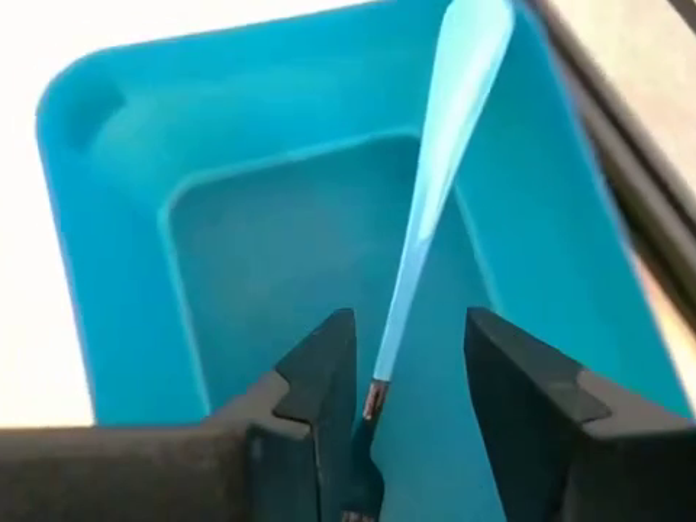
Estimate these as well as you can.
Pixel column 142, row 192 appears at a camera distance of 0.159m.
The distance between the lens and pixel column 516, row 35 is 0.127m.
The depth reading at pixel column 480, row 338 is 0.092m.
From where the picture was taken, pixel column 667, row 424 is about 0.058m away.
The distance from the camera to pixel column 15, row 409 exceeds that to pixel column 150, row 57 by 0.036m.
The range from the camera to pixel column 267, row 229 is 0.173m.
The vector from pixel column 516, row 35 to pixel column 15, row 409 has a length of 0.190m.
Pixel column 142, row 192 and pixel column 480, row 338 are 0.122m apart.
